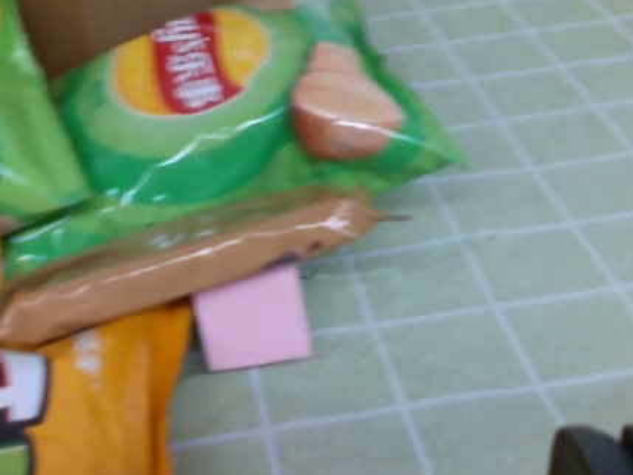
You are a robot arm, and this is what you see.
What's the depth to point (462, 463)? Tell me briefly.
Depth: 29.0 centimetres.
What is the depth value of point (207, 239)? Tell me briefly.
Looks like 28.1 centimetres.
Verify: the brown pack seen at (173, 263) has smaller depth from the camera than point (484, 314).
Yes.
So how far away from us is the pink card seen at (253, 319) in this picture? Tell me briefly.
29.6 centimetres from the camera.
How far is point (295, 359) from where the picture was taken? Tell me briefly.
Its depth is about 32.5 centimetres.
